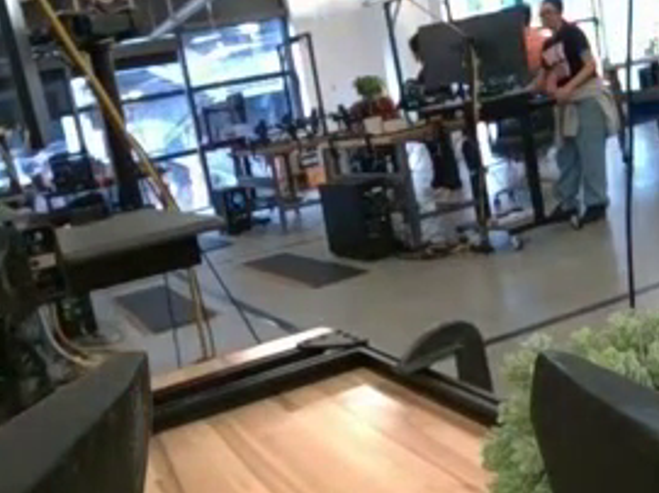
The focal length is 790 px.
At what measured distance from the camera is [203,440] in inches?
27.93

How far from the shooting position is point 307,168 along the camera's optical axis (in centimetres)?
526.9

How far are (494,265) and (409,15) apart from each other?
195.9 cm

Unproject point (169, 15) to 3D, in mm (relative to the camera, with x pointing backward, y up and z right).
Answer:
(-5018, 1483, -1034)

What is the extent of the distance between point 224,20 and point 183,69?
410 millimetres

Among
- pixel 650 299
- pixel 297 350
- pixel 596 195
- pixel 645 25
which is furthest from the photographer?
pixel 645 25

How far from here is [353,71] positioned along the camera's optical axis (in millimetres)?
5210

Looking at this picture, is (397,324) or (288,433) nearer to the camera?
(288,433)

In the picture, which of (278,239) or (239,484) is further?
(278,239)

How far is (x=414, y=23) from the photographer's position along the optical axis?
518.4 cm

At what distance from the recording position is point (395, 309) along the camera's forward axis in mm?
3646

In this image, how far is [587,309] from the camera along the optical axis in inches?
126.47

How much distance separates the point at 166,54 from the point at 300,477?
4740mm

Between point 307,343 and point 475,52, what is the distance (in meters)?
3.72

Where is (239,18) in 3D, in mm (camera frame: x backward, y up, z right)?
(-5057, 1471, -583)

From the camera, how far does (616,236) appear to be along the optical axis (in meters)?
4.21

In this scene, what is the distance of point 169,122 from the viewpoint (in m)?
5.08

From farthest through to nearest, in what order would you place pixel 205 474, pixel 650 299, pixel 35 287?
pixel 650 299 > pixel 205 474 > pixel 35 287

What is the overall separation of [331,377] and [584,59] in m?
3.98

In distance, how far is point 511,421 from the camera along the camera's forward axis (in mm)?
409

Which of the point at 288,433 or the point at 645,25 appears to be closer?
the point at 288,433

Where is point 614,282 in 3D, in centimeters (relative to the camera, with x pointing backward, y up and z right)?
(-351.3, -15.8, 123.4)

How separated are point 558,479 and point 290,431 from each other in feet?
2.01
